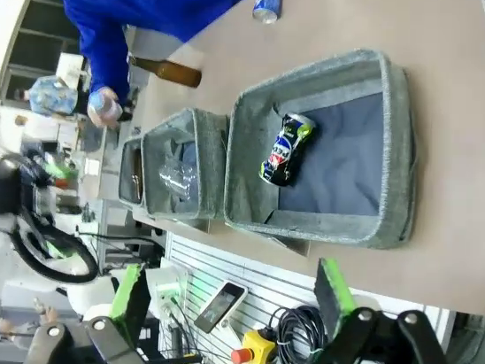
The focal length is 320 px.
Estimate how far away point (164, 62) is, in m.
0.792
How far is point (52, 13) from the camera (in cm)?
512.0
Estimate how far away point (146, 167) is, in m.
0.833
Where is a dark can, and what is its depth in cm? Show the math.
Location: (287, 148)
Endpoints: (272, 183), (302, 116)
Span in the image = sqrt((302 - 272)^2 + (183 - 116)^2) = 73 px
Real span: about 11.3 cm
Depth = focal length * real span / span in the image = 320 * 11.3 / 73 = 49.5 cm
